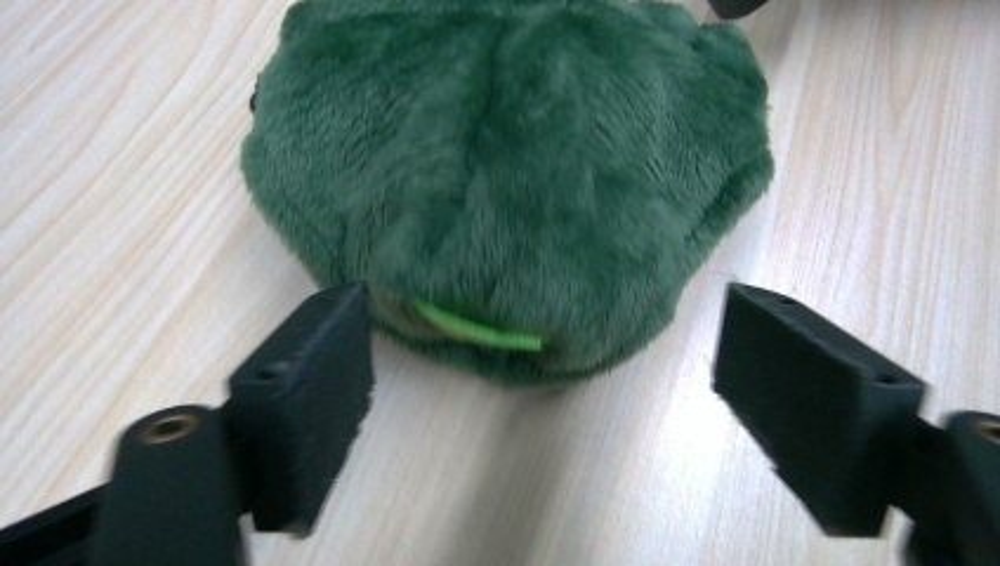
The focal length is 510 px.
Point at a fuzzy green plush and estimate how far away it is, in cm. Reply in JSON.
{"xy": [508, 166], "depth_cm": 12.2}
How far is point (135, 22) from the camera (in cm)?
22.9
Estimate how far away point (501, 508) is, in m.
0.15
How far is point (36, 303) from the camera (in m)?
0.17
